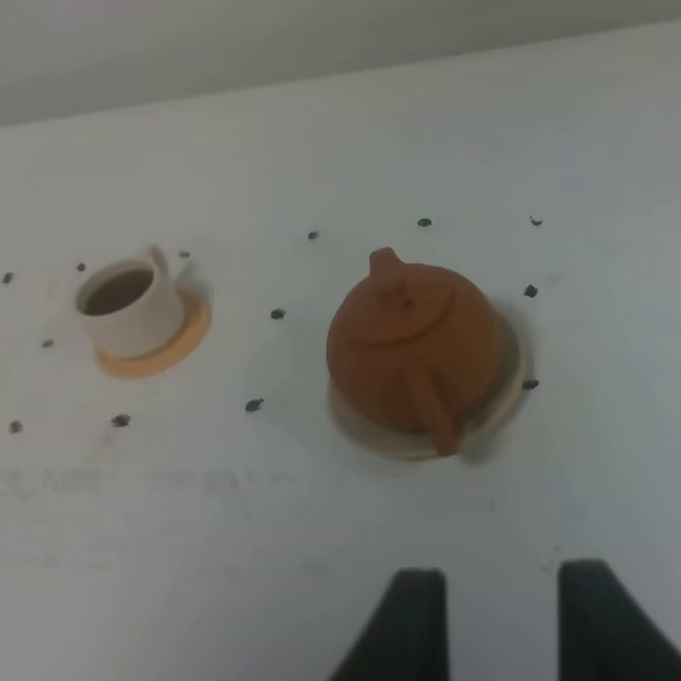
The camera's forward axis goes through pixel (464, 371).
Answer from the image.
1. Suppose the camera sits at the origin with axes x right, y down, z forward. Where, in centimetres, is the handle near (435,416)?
(-1.3, 2.1, 42.5)
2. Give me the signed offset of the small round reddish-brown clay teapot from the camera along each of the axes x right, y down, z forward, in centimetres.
(-2.3, -0.8, 43.1)
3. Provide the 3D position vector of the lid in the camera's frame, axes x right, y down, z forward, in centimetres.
(-2.8, -3.4, 44.5)
